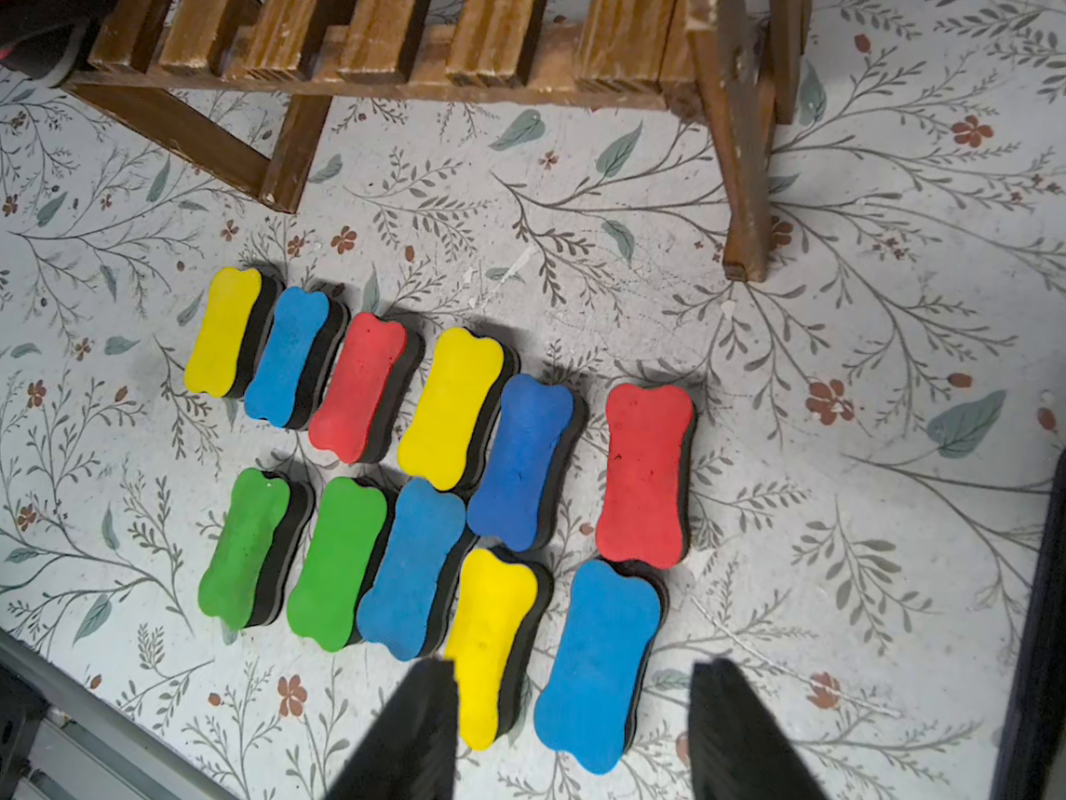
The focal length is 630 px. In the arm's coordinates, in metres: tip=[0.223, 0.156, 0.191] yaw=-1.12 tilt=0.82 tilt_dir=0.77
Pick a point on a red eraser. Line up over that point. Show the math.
Red eraser: at (640, 533)
Where the gripper would land: (725, 598)
Error right in the picture ~ -0.032 m
Error up in the picture ~ 0.024 m
Picture right, in the arm's axes = (cos(yaw), sin(yaw)) = (cos(-1.12), sin(-1.12)) = (0.436, -0.900)
Picture up, in the arm's axes = (-sin(yaw), cos(yaw)) = (0.900, 0.436)
Move = error right * picture right + error up * picture up = -0.032 * (0.436, -0.900) + 0.024 * (0.900, 0.436) = (0.008, 0.039) m
Target = tip + move = (0.223, 0.156) + (0.008, 0.039) = (0.231, 0.195) m
Distance to move = sqrt(0.008**2 + 0.039**2) = 0.040 m
Already lined up (within 0.02 m)? 0.040 >= 0.02, so no
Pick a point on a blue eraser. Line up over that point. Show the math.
Blue eraser: at (584, 714)
Where the gripper would land: (725, 598)
Error right in the picture ~ -0.058 m
Error up in the picture ~ -0.041 m
Picture right, in the arm's axes = (cos(yaw), sin(yaw)) = (cos(-1.12), sin(-1.12)) = (0.436, -0.900)
Picture up, in the arm's axes = (-sin(yaw), cos(yaw)) = (0.900, 0.436)
Move = error right * picture right + error up * picture up = -0.058 * (0.436, -0.900) + (-0.041) * (0.900, 0.436) = (-0.062, 0.034) m
Target = tip + move = (0.223, 0.156) + (-0.062, 0.034) = (0.161, 0.190) m
Distance to move = sqrt((-0.062)**2 + 0.034**2) = 0.071 m
Already lined up (within 0.02 m)? 0.071 >= 0.02, so no
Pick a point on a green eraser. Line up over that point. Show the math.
Green eraser: at (342, 556)
Where the gripper would land: (725, 598)
Error right in the picture ~ -0.182 m
Error up in the picture ~ 0.015 m
Picture right, in the arm's axes = (cos(yaw), sin(yaw)) = (cos(-1.12), sin(-1.12)) = (0.436, -0.900)
Picture up, in the arm's axes = (-sin(yaw), cos(yaw)) = (0.900, 0.436)
Move = error right * picture right + error up * picture up = -0.182 * (0.436, -0.900) + 0.015 * (0.900, 0.436) = (-0.066, 0.170) m
Target = tip + move = (0.223, 0.156) + (-0.066, 0.170) = (0.157, 0.326) m
Distance to move = sqrt((-0.066)**2 + 0.170**2) = 0.182 m
Already lined up (within 0.02 m)? 0.182 >= 0.02, so no
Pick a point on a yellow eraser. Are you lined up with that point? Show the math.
Yellow eraser: at (448, 427)
Where the gripper would land: (725, 598)
Error right in the picture ~ -0.127 m
Error up in the picture ~ 0.070 m
Picture right, in the arm's axes = (cos(yaw), sin(yaw)) = (cos(-1.12), sin(-1.12)) = (0.436, -0.900)
Picture up, in the arm's axes = (-sin(yaw), cos(yaw)) = (0.900, 0.436)
Move = error right * picture right + error up * picture up = -0.127 * (0.436, -0.900) + 0.070 * (0.900, 0.436) = (0.008, 0.145) m
Target = tip + move = (0.223, 0.156) + (0.008, 0.145) = (0.231, 0.301) m
Distance to move = sqrt(0.008**2 + 0.145**2) = 0.145 m
Lined up (within 0.02 m)? 0.145 >= 0.02, so no
